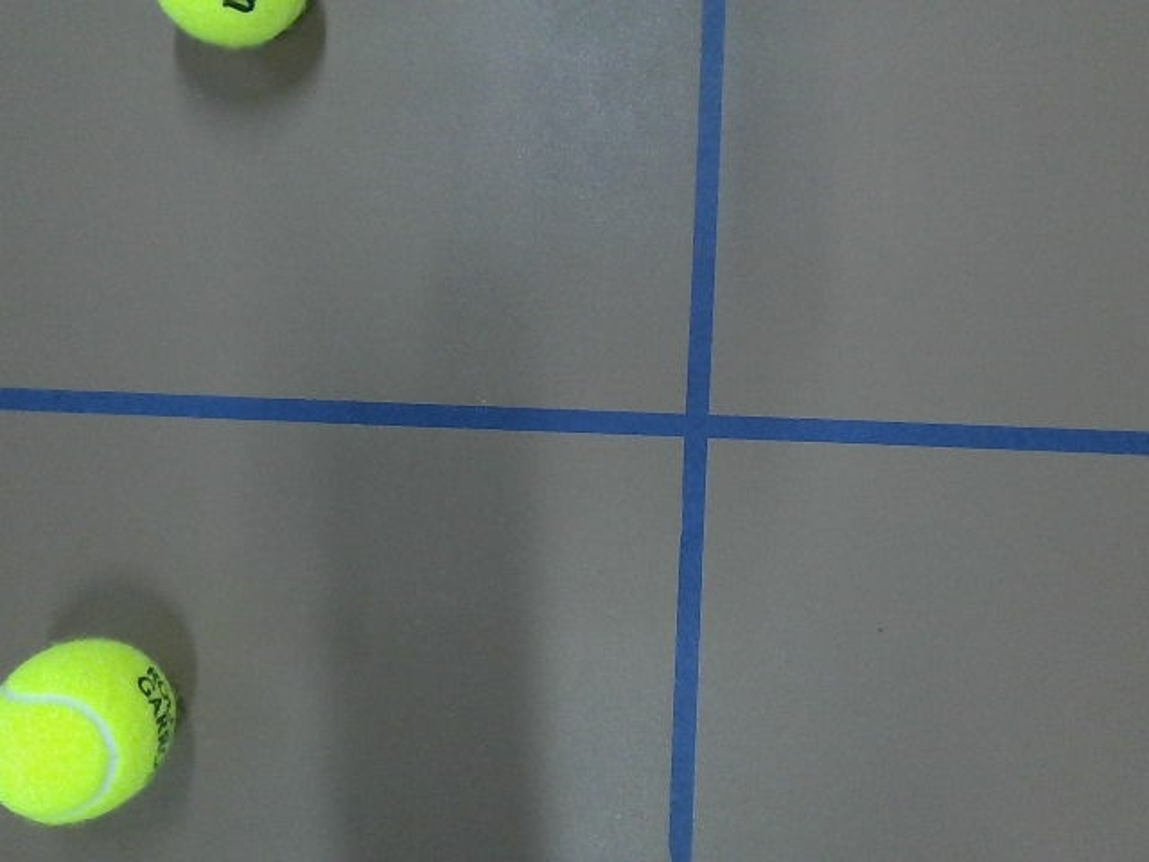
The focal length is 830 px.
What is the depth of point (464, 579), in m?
0.366
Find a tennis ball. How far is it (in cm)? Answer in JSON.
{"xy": [90, 704], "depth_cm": 31.1}
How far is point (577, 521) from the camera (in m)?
0.365
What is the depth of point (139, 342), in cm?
37.1
